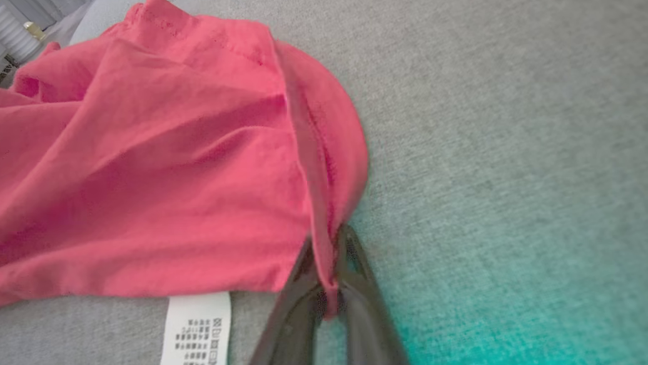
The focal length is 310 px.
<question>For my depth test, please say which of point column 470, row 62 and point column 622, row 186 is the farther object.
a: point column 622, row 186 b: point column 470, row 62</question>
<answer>b</answer>
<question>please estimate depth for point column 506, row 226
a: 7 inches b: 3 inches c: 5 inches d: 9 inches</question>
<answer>b</answer>
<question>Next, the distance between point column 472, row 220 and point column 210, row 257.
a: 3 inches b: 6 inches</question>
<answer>a</answer>
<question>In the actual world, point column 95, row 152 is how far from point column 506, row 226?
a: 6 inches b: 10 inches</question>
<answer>a</answer>
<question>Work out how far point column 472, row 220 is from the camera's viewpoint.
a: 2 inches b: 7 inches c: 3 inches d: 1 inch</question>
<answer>c</answer>
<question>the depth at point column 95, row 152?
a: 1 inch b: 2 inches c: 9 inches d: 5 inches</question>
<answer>d</answer>
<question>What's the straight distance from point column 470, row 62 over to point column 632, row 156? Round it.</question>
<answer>2 inches.</answer>
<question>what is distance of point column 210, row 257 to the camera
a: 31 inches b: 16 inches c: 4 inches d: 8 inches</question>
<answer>c</answer>
